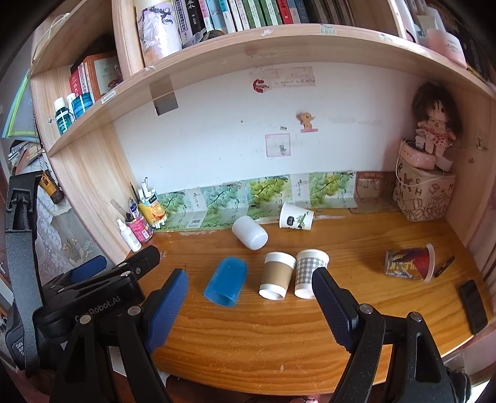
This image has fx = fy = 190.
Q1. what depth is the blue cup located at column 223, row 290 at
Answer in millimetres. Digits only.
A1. 353

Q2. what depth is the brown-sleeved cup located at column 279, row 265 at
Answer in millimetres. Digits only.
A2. 371

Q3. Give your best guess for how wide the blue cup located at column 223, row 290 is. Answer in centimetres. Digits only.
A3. 6.6

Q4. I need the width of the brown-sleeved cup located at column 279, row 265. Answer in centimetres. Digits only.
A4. 5.6

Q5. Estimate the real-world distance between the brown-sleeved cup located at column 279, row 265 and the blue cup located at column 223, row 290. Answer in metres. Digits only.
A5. 0.123

